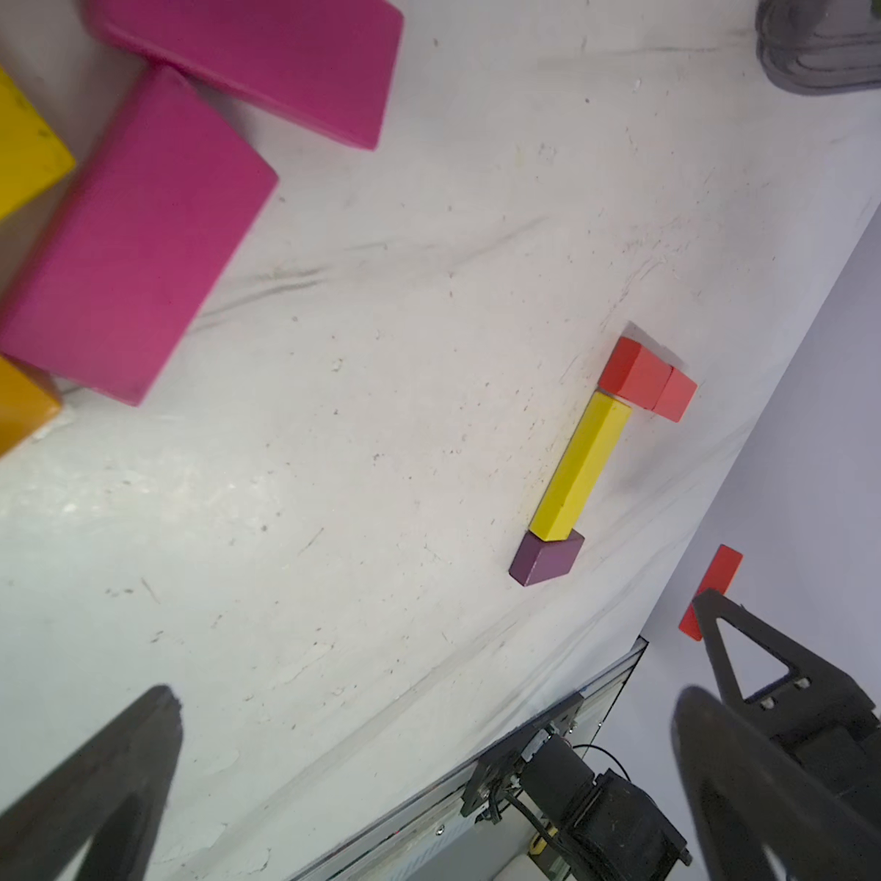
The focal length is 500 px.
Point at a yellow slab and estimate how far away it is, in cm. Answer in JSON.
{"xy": [602, 420], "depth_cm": 28.5}
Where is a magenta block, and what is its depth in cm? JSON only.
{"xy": [172, 191], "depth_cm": 10.0}
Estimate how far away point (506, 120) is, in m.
0.16
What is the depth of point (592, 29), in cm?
16.9
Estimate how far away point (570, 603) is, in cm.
43.0
